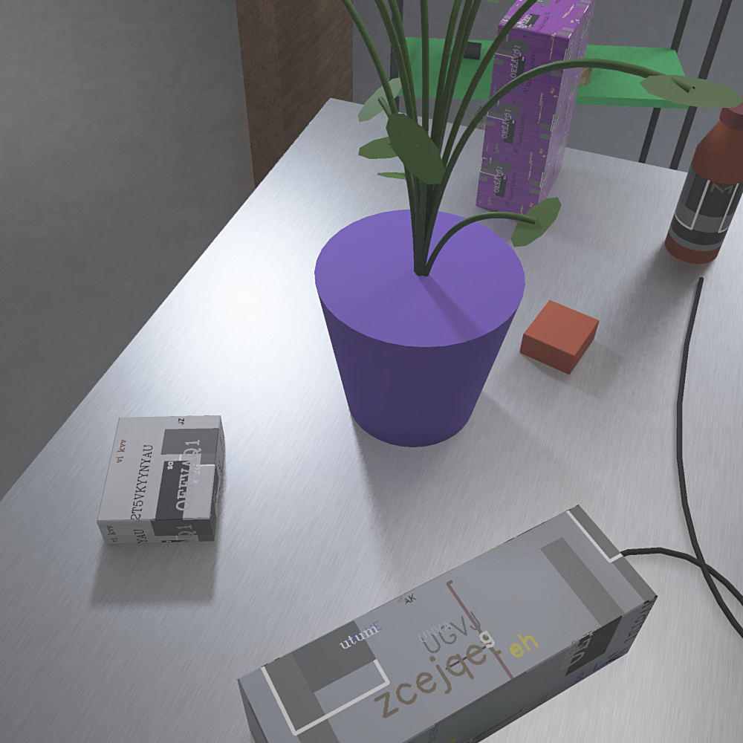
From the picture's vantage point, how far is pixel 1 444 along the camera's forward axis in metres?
1.467

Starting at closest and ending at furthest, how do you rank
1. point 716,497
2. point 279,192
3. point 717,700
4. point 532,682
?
point 532,682
point 717,700
point 716,497
point 279,192

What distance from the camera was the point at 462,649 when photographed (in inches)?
17.25

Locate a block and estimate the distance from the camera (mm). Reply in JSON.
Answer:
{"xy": [559, 336], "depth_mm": 668}

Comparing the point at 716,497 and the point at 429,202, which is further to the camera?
the point at 716,497

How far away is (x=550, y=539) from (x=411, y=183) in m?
0.227

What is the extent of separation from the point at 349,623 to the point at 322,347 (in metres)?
0.286

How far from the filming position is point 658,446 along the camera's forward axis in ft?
2.042

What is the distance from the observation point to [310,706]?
417 millimetres

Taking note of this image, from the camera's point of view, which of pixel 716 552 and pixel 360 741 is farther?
pixel 716 552

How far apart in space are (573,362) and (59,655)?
41.9 centimetres

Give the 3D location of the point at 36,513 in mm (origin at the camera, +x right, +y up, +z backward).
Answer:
(-229, -97, -576)

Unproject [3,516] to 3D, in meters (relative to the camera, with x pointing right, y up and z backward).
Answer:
(-0.250, -0.099, -0.573)

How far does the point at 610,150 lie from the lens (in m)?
2.130

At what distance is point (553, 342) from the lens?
663 millimetres

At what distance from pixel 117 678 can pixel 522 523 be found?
276mm

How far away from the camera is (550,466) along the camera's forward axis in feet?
1.997

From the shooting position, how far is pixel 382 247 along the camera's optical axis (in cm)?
57.8
